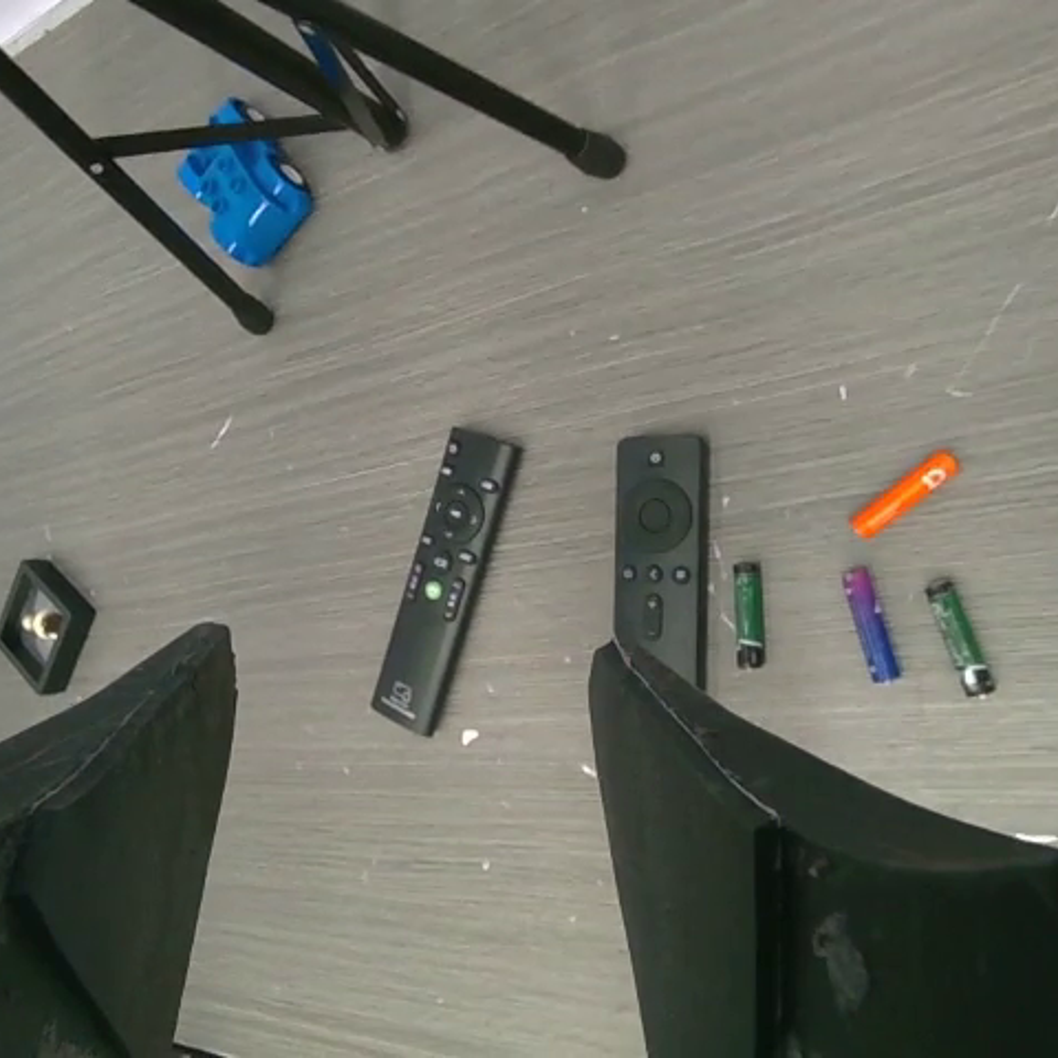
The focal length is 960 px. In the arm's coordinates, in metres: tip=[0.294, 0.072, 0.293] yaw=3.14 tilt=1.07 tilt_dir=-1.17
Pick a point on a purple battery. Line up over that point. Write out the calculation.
Purple battery: at (856, 583)
Going straight down, the gripper lands at: (837, 612)
Offset right in the image: about 0.008 m
Offset up in the image: about 0.011 m
Image right, in the arm's axes = (cos(yaw), sin(yaw)) = (cos(3.14), sin(3.14)) = (-1.000, 0.002)
Image up, in the arm's axes = (-sin(yaw), cos(yaw)) = (-0.002, -1.000)
Move = offset right * image right + offset up * image up = 0.008 * (-1.000, 0.002) + 0.011 * (-0.002, -1.000) = (-0.008, -0.011) m
Target = tip + move = (0.294, 0.072) + (-0.008, -0.011) = (0.286, 0.061) m
Length of the move = sqrt((-0.008)^2 + (-0.011)^2) = 0.014 m
Lined up already (within 0.02 m)? 0.014 < 0.02, so yes
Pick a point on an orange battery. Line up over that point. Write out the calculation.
Orange battery: at (935, 472)
Going straight down, the gripper lands at: (837, 612)
Offset right in the image: about 0.038 m
Offset up in the image: about 0.052 m
Image right, in the arm's axes = (cos(yaw), sin(yaw)) = (cos(3.14), sin(3.14)) = (-1.000, 0.002)
Image up, in the arm's axes = (-sin(yaw), cos(yaw)) = (-0.002, -1.000)
Move = offset right * image right + offset up * image up = 0.038 * (-1.000, 0.002) + 0.052 * (-0.002, -1.000) = (-0.038, -0.052) m
Target = tip + move = (0.294, 0.072) + (-0.038, -0.052) = (0.256, 0.020) m
Length of the move = sqrt((-0.038)^2 + (-0.052)^2) = 0.064 m
Lined up already (within 0.02 m)? 0.064 >= 0.02, so no
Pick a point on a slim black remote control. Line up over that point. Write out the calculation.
Slim black remote control: at (481, 461)
Going straight down, the gripper lands at: (837, 612)
Offset right in the image: about -0.156 m
Offset up in the image: about 0.070 m
Image right, in the arm's axes = (cos(yaw), sin(yaw)) = (cos(3.14), sin(3.14)) = (-1.000, 0.002)
Image up, in the arm's axes = (-sin(yaw), cos(yaw)) = (-0.002, -1.000)
Move = offset right * image right + offset up * image up = -0.156 * (-1.000, 0.002) + 0.070 * (-0.002, -1.000) = (0.156, -0.070) m
Target = tip + move = (0.294, 0.072) + (0.156, -0.070) = (0.450, 0.002) m
Length of the move = sqrt(0.156^2 + (-0.070)^2) = 0.171 m
Lined up already (within 0.02 m)? 0.171 >= 0.02, so no
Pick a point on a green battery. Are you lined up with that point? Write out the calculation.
Green battery: at (942, 594)
Going straight down, the gripper lands at: (837, 612)
Offset right in the image: about 0.039 m
Offset up in the image: about 0.007 m
Image right, in the arm's axes = (cos(yaw), sin(yaw)) = (cos(3.14), sin(3.14)) = (-1.000, 0.002)
Image up, in the arm's axes = (-sin(yaw), cos(yaw)) = (-0.002, -1.000)
Move = offset right * image right + offset up * image up = 0.039 * (-1.000, 0.002) + 0.007 * (-0.002, -1.000) = (-0.039, -0.007) m
Target = tip + move = (0.294, 0.072) + (-0.039, -0.007) = (0.255, 0.065) m
Length of the move = sqrt((-0.039)^2 + (-0.007)^2) = 0.040 m
Lined up (within 0.02 m)? 0.040 >= 0.02, so no
